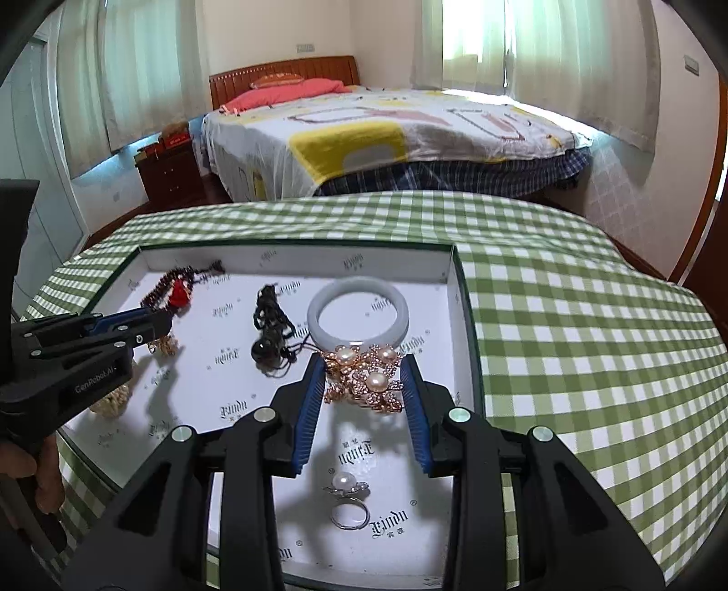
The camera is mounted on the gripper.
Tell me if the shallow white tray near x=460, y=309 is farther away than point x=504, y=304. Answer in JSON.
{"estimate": false}
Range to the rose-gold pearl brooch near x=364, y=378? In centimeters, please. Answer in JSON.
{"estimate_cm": 12.2}
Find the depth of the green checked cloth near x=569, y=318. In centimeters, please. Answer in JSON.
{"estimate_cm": 18.2}
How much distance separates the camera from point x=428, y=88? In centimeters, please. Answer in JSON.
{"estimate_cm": 151.1}
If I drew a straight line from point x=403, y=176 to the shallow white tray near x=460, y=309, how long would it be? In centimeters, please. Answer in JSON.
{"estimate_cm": 41.0}
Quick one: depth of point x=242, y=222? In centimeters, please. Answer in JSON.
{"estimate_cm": 34.0}
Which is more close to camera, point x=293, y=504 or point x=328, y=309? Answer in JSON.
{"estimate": "point x=293, y=504"}
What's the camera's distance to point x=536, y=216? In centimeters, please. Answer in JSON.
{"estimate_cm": 33.0}
